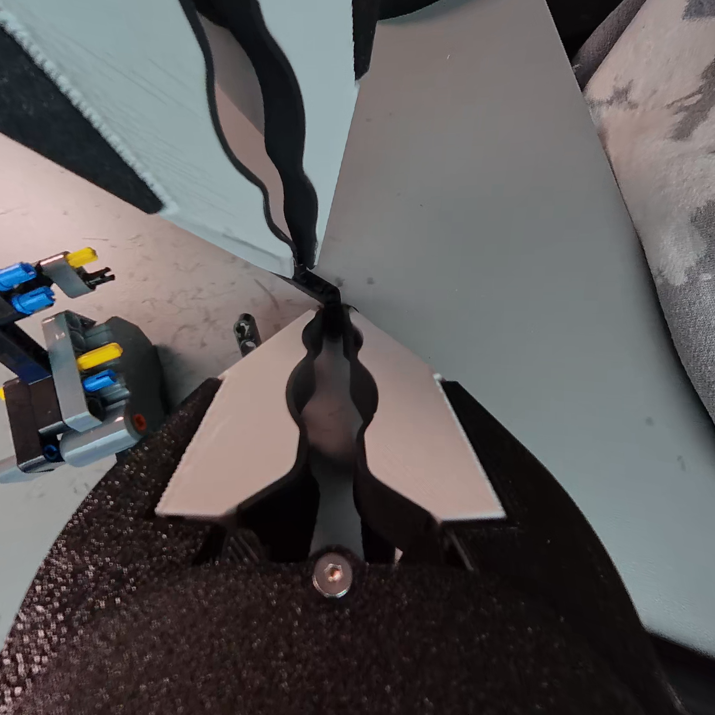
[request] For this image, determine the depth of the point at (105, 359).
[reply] It's roughly 11.1 cm from the lens.
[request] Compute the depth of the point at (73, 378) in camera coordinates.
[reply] Maybe 10.7 cm.
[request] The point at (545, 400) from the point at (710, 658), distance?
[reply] roughly 9.9 cm
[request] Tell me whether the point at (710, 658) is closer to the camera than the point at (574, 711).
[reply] No.
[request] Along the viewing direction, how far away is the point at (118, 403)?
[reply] Estimated at 11.4 cm.
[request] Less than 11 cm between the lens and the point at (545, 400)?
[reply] No.
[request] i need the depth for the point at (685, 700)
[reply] Roughly 11.6 cm.
